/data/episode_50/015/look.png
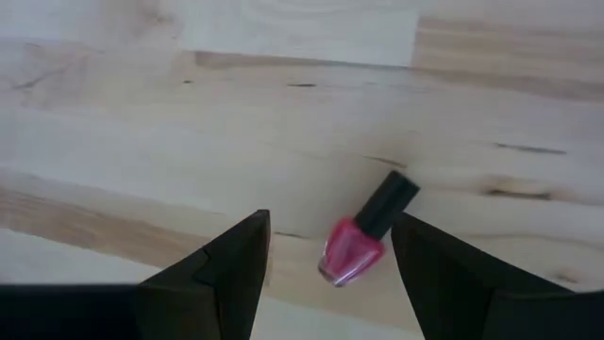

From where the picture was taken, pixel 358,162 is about 0.162 metres away.
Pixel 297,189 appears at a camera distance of 0.172 metres.
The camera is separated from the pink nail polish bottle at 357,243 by 0.150 metres.
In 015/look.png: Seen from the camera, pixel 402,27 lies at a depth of 0.149 metres.
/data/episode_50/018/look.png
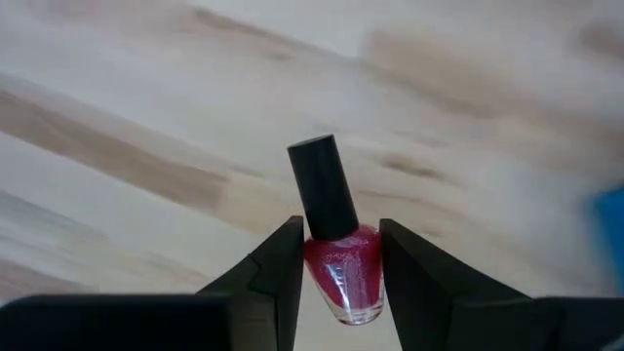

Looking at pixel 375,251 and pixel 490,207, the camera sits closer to pixel 375,251.
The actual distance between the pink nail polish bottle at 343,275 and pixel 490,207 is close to 0.159 metres.
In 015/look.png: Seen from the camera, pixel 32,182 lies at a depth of 0.226 metres.
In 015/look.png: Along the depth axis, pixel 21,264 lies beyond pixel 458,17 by 0.098 metres.
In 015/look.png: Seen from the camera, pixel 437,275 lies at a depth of 0.075 metres.
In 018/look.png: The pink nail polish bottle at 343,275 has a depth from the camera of 0.091 metres.
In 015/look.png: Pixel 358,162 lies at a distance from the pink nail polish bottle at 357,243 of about 0.042 metres.
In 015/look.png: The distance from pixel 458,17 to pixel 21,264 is 0.345 metres.
